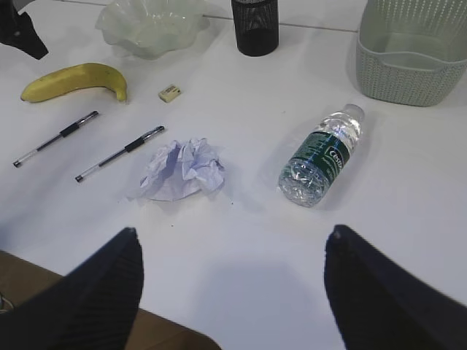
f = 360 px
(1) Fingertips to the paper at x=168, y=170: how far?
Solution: 360 millimeters.
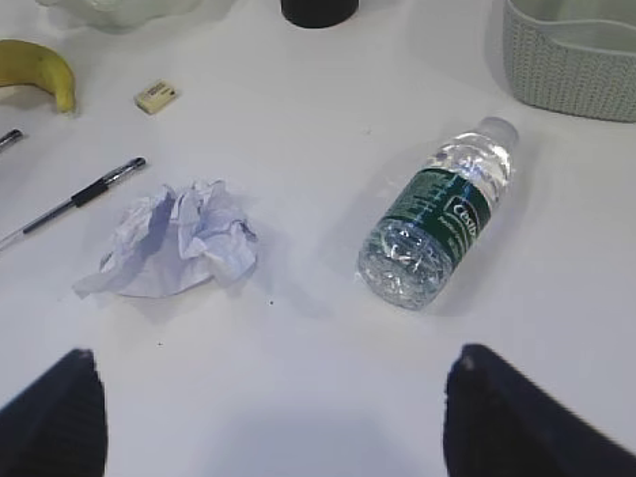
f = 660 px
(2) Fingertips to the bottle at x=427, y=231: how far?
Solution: 319 millimeters.
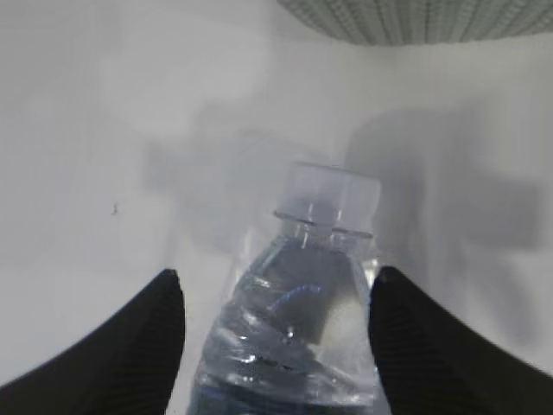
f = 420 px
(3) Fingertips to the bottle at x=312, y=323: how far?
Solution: 41 millimeters.
